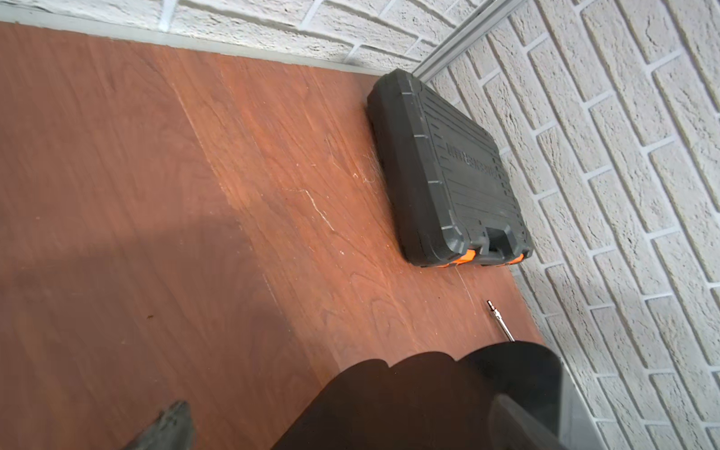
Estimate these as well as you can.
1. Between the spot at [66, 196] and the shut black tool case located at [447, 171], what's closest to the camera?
The spot at [66, 196]
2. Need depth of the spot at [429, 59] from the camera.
~70.4 cm
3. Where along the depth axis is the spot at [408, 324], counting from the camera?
~38.0 cm
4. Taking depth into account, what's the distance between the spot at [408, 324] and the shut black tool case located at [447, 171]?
~20.2 cm
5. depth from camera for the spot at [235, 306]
~23.4 cm
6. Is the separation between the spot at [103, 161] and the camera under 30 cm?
Yes
